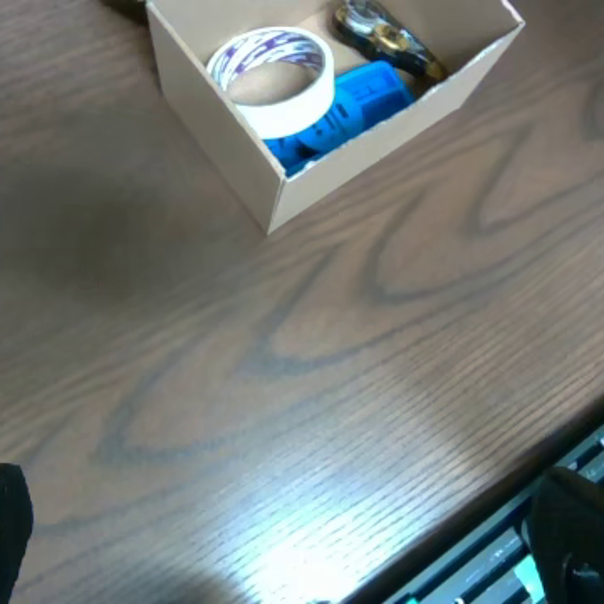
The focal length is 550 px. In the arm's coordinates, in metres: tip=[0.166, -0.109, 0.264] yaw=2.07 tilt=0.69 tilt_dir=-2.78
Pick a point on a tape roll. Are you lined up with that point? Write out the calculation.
Tape roll: pixel (269, 44)
Where the gripper would land if it went straight down: (229, 445)
Offset right in the picture ≈ 0.021 m
Offset up in the picture ≈ 0.291 m
Picture right, in the arm's axes = (cos(yaw), sin(yaw)) = (cos(2.07), sin(2.07)) = (-0.479, 0.878)
Picture up, in the arm's axes = (-sin(yaw), cos(yaw)) = (-0.878, -0.479)
Move = offset right · picture right + offset up · picture up = 0.021 · (-0.479, 0.878) + 0.291 · (-0.878, -0.479) = (-0.266, -0.121) m
Target = tip + move = (0.166, -0.109) + (-0.266, -0.121) = (-0.100, -0.230) m
Length of the move = √((-0.266)² + (-0.121)²) = 0.292 m
Lined up (within 0.02 m)? 0.292 ≥ 0.02, so no
